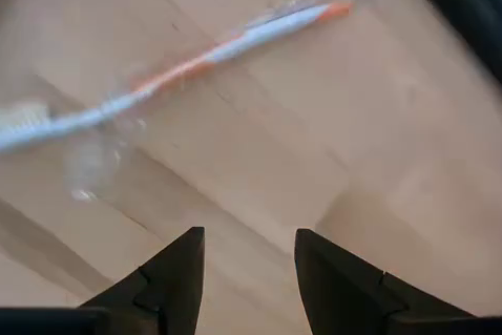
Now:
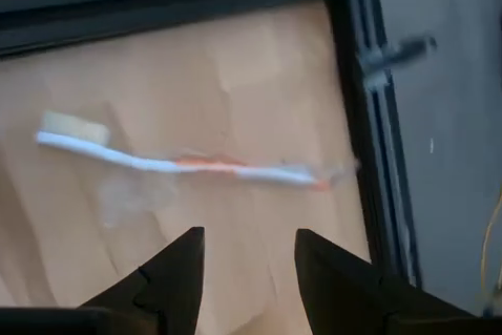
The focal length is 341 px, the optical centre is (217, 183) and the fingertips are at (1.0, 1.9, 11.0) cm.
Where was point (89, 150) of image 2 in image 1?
[34, 135]
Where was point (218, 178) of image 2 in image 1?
[189, 79]
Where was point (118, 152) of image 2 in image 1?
[64, 120]
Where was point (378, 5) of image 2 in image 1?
out of view
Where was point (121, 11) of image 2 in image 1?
out of view
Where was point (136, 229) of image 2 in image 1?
[134, 179]
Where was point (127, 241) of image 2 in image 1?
[137, 195]
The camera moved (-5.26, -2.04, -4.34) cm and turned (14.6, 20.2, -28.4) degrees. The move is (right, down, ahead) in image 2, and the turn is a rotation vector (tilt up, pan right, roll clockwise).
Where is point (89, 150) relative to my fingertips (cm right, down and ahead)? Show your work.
In image 1: (34, 135)
Lens distortion: small
Corrected for the turn = (34, 135) rotated by (-14.6, -20.2, 28.4) degrees = (-107, 83)
Disparity in x = -107 − 89 = -196 px
Pixels from centre = -107 − 217 = -324 px
Depth = (focal length × move right − pixels from centre × move ahead) ÷ disparity = (341 × (-5.26) − (-324) × (-4.34)) ÷ (-196) = (-1793.66 − 1406.16) ÷ (-196) = -3199.82 ÷ (-196) = 16.3 cm
Right of the camera = (x − centre x) × depth ÷ focal length = (89 − 217) × 16.3 ÷ 341 = -6.1 cm
Down from the camera = (y − centre y) × depth ÷ focal length = (150 − 183) × 16.3 ÷ 341 = -1.6 cm
From the fingertips = (right, down, depth) − fingertips = (-6.1, -1.6, 16.3) − (1.0, 1.9, 11.0) = (-7.1, -3.5, 5.3) cm
Between the fingers? no
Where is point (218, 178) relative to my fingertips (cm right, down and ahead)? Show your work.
In image 1: (189, 79)
Lens distortion: small
Corrected for the turn = (189, 79) rotated by (-14.6, -20.2, 28.4) degrees = (103, 132)
Disparity in x = 103 − 218 = -115 px
Pixels from centre = 103 − 217 = -114 px
Depth = (focal length × move right − pixels from centre × move ahead) ÷ disparity = (341 × (-5.26) − (-114) × (-4.34)) ÷ (-115) = (-1793.66 − 494.76) ÷ (-115) = -2288.42 ÷ (-115) = 19.9 cm
Right of the camera = (x − centre x) × depth ÷ focal length = (218 − 217) × 19.9 ÷ 341 = 0.1 cm
Down from the camera = (y − centre y) × depth ÷ focal length = (178 − 183) × 19.9 ÷ 341 = -0.3 cm
From the fingertips = (right, down, depth) − fingertips = (0.1, -0.3, 19.9) − (1.0, 1.9, 11.0) = (-0.9, -2.2, 8.9) cm
Between the fingers? no
